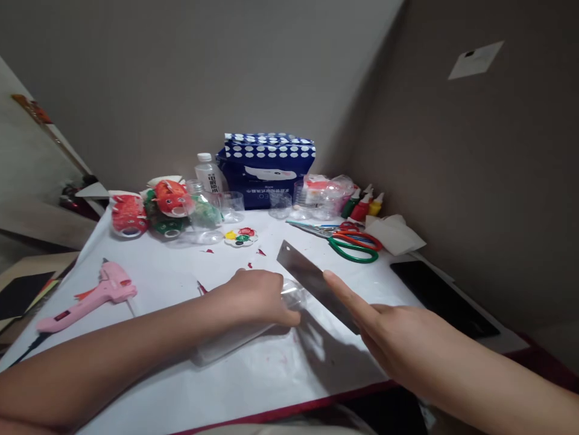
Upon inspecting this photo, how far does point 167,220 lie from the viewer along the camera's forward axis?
0.409m

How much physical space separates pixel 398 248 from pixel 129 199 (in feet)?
2.246

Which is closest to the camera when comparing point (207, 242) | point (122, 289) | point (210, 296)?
point (210, 296)

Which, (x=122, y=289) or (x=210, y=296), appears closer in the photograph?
(x=210, y=296)

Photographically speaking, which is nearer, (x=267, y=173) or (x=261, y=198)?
(x=267, y=173)

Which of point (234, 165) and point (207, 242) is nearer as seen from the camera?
point (207, 242)

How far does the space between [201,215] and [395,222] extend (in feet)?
1.496

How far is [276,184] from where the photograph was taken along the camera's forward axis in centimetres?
53.2

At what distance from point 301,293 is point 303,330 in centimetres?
7.0

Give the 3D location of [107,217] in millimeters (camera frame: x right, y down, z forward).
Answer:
(-505, 1, 488)

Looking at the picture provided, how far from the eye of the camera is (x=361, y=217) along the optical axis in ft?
1.715

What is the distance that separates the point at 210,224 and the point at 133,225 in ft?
0.530

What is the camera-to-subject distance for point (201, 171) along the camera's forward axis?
0.498 metres

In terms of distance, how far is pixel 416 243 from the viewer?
425mm

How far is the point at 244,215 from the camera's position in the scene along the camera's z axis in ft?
1.752

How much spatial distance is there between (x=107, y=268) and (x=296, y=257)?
0.341m

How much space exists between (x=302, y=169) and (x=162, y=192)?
1.073 ft

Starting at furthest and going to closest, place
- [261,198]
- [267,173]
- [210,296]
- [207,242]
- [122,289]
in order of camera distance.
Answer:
1. [261,198]
2. [267,173]
3. [207,242]
4. [122,289]
5. [210,296]

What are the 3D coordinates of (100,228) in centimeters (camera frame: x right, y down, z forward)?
(-50.1, 4.0, 46.5)

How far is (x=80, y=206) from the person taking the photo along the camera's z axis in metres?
1.716

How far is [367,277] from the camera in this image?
37.6 centimetres

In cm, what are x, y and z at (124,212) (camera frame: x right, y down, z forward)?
(-38.7, -1.6, 41.7)

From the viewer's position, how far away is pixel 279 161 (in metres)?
0.443
